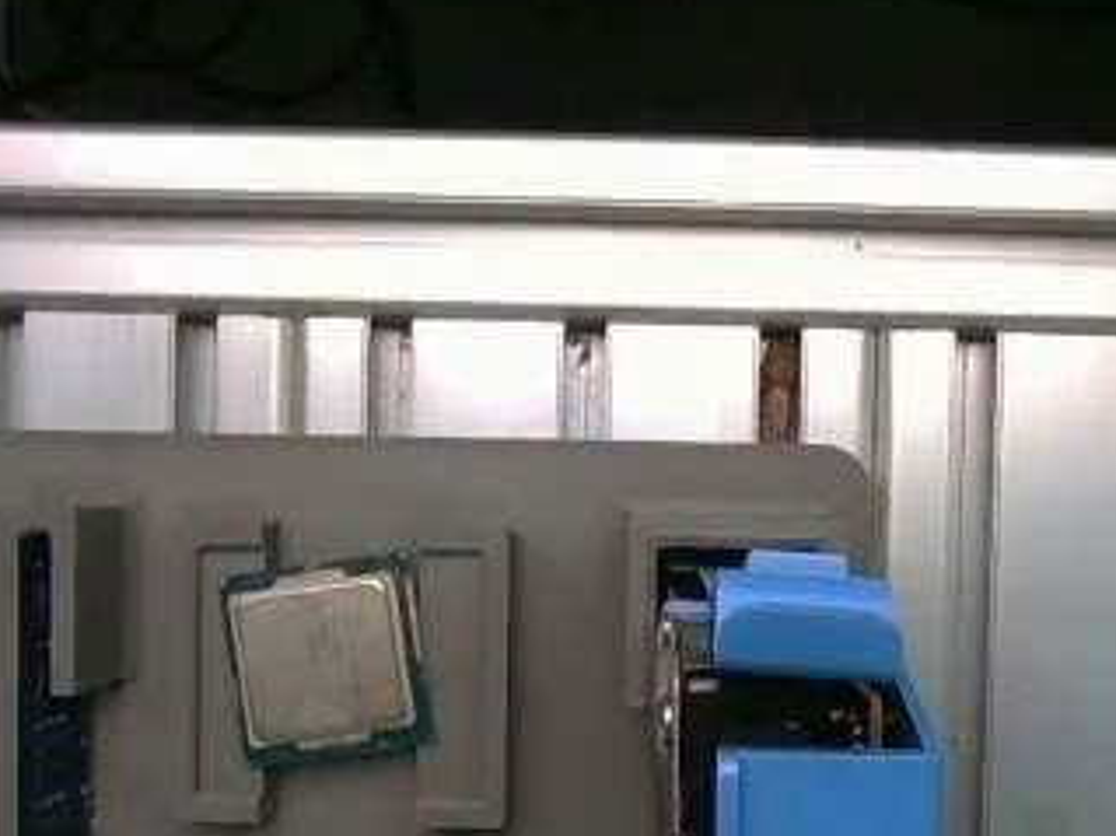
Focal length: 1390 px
Input: Hey, how wide's the processor chip at pixel (327, 659)?
Output: Roughly 0.035 meters
